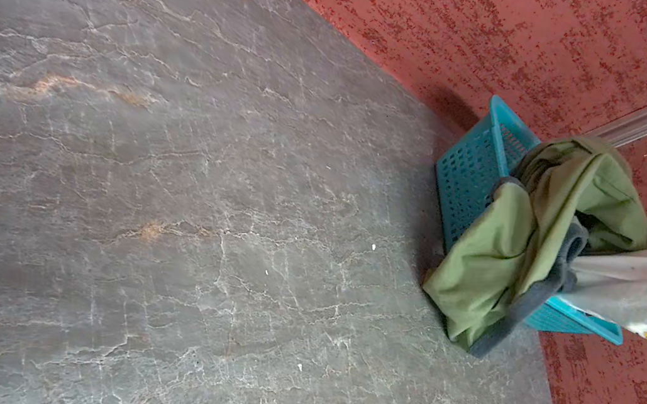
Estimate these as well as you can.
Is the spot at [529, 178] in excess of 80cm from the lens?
no
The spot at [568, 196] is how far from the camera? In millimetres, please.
479mm
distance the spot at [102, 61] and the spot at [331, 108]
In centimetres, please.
27.5cm
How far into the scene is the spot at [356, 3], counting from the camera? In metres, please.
0.610m
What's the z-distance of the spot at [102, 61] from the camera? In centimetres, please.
30.9cm
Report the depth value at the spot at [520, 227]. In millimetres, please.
498mm
